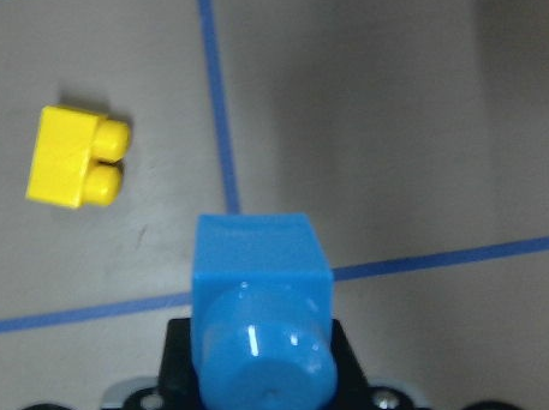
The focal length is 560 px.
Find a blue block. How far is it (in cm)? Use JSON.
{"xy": [263, 362], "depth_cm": 11.8}
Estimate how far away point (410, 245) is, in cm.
40.0
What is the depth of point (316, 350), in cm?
11.9
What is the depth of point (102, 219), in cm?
41.1
